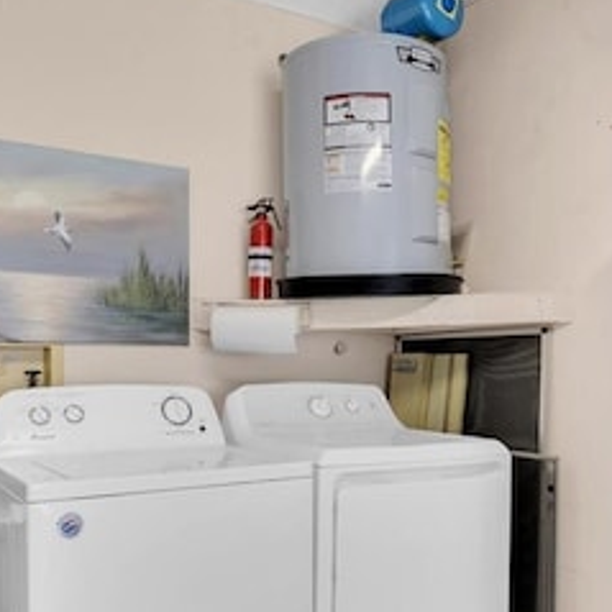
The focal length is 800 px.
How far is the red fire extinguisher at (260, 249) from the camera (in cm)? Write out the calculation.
Edges: (262, 198), (260, 300)
Real size ≈ 36.5 cm
Size in pixels = √((262 - 260)² + (300 - 198)²) = 102 px
Distance = focal length · real size / size in pixels = 800 · 36.5 / 102 = 286.3 cm
